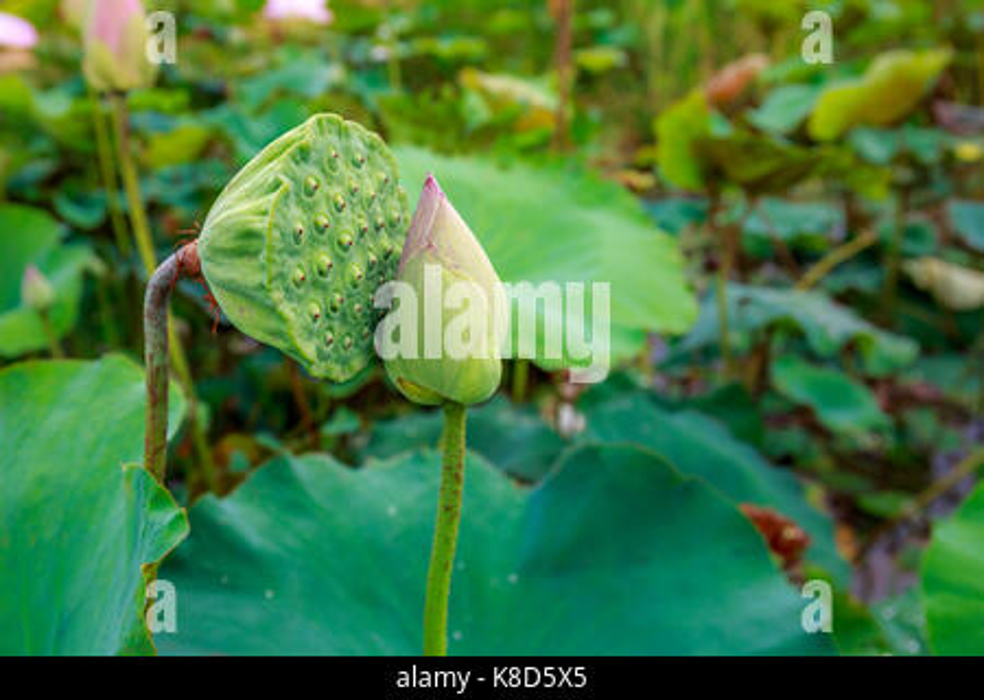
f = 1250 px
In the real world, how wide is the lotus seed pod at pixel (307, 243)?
Something like 8.8 centimetres.
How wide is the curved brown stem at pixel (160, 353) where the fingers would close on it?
0.9 centimetres, roughly.
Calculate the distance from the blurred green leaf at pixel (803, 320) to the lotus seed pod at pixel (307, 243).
Looks like 79.0 centimetres.
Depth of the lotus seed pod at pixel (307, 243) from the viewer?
It's roughly 45.5 centimetres from the lens.
